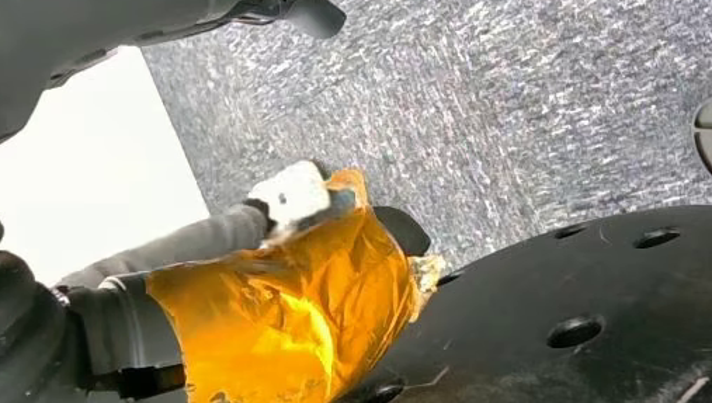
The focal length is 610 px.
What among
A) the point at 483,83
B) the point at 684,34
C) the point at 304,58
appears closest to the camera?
the point at 684,34

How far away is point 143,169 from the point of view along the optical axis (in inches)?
45.04

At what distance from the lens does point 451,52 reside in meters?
0.691

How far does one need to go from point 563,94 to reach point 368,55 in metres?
0.278

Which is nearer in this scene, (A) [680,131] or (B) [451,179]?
(A) [680,131]

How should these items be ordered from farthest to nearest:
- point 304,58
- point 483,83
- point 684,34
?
point 304,58
point 483,83
point 684,34

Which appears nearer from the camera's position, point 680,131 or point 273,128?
point 680,131

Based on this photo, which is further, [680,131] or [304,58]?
[304,58]

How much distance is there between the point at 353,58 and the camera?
80.6cm

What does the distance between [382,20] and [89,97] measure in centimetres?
62.2

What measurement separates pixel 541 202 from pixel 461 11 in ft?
0.767

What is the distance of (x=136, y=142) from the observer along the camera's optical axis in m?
1.151

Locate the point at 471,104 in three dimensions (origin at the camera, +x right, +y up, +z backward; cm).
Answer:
(13.6, 11.4, -69.6)

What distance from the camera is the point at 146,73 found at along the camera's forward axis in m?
1.203

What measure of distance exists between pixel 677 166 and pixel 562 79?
0.143 metres

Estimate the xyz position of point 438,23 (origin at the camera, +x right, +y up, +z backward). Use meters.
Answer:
(0.098, 0.208, -0.690)

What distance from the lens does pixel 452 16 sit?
67.2cm

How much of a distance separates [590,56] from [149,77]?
0.897m

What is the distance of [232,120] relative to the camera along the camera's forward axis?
1.054m

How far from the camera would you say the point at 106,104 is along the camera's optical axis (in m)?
1.128

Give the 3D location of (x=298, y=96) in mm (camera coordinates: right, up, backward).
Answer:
(-84, 159, -915)

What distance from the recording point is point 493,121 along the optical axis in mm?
682

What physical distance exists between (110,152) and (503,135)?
0.738 m
